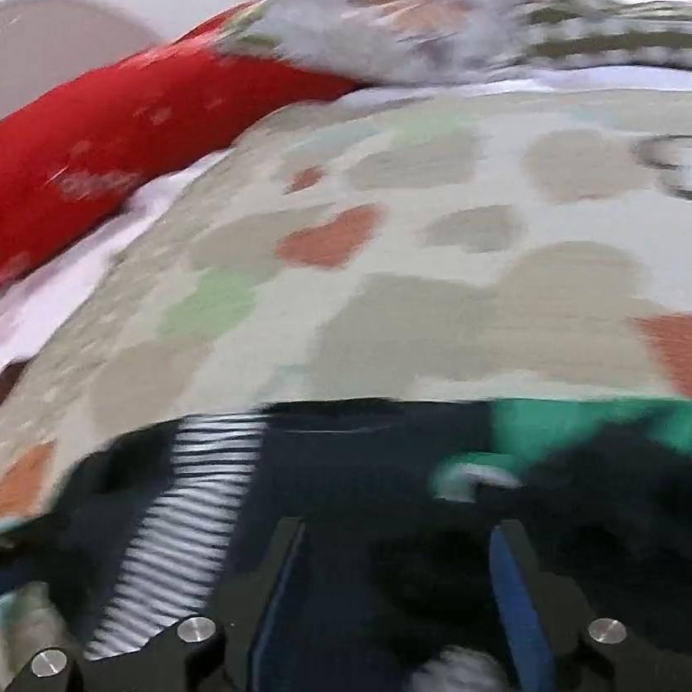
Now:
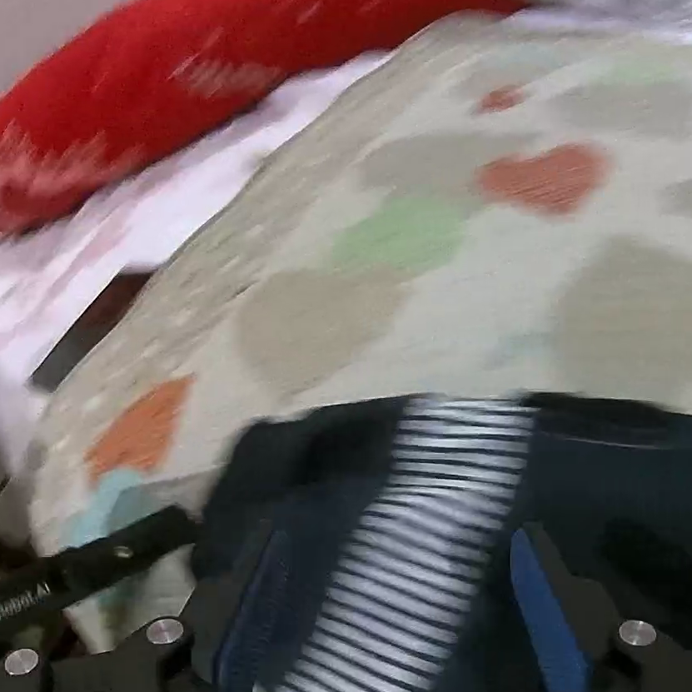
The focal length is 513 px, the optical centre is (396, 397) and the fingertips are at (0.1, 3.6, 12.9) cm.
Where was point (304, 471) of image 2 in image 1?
[109, 482]
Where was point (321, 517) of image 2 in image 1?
[120, 512]
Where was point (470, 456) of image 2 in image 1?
[223, 455]
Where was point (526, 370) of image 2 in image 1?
[289, 393]
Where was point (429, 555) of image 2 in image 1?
[192, 531]
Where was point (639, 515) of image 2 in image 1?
[365, 482]
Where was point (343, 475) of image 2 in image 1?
[139, 482]
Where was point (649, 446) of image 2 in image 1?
[369, 429]
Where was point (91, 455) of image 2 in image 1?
out of view
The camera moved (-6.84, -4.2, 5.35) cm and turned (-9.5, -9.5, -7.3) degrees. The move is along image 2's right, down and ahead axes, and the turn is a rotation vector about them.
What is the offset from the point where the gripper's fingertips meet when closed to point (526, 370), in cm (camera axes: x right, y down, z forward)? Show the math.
In image 1: (289, 393)
Lens distortion: small
Corrected for the turn = (289, 393) rotated by (9.5, 9.5, 7.3) degrees = (381, 300)
Disparity in x = 381 − 526 = -145 px
Pixels from centre = 381 − 396 = -15 px
Depth = (focal length × move right − pixels from centre × move ahead) / disparity = (513 × (-6.84) − (-15) × 5.35) / (-145) = (-3508.92 − (-80.25)) / (-145) = -3428.67 / (-145) = 23.6 cm
Right of the camera ≈ 6.2 cm
Down from the camera ≈ -1.3 cm
From the fingertips = (right, down, depth) − fingertips = (6.2, -1.3, 23.6) − (0.1, 3.6, 12.9) = (6.1, -4.9, 10.7) cm
Between the fingers? no
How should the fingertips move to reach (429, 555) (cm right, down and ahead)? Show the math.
In image 1: (192, 531)
Lens distortion: too large to triangulate
Depth ≈ 17.1 cm
Right of the camera ≈ 1.1 cm
Down from the camera ≈ 5.5 cm
From the fingertips = (right, down, depth) − fingertips = (1.1, 5.5, 17.1) − (0.1, 3.6, 12.9) = (1.0, 1.9, 4.2) cm
Between the fingers? no
